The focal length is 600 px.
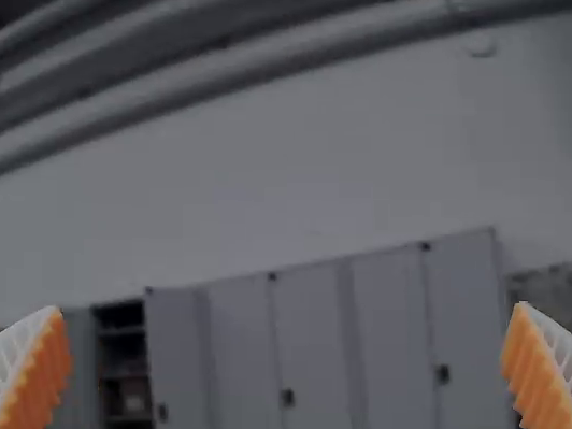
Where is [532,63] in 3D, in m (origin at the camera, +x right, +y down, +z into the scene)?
(1.824, -1.121, 3.907)

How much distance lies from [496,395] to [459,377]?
0.261 m

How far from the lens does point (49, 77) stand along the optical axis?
5.098 meters

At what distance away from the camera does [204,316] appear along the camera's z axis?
3888mm

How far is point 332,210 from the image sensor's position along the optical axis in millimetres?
4223

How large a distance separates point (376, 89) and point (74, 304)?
3053 millimetres

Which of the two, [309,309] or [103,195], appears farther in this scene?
[103,195]

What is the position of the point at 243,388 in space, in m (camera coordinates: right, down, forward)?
(-0.273, 1.125, 3.715)

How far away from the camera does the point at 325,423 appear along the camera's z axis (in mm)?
3502

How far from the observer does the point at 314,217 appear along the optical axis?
425.6cm

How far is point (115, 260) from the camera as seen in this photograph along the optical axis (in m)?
4.743

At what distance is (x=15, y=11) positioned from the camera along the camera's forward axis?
17.297ft

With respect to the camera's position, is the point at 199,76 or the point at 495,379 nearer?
the point at 495,379

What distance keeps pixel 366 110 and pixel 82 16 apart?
276.8 centimetres

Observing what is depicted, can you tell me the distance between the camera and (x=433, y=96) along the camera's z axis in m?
4.141

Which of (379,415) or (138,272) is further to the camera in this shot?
(138,272)

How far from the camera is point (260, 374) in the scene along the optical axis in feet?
12.113

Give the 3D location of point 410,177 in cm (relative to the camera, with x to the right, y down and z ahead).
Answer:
(86.6, -25.7, 408.2)

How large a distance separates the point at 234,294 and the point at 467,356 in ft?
5.085

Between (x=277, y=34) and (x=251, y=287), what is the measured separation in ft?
7.032

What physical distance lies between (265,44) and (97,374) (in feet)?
9.641
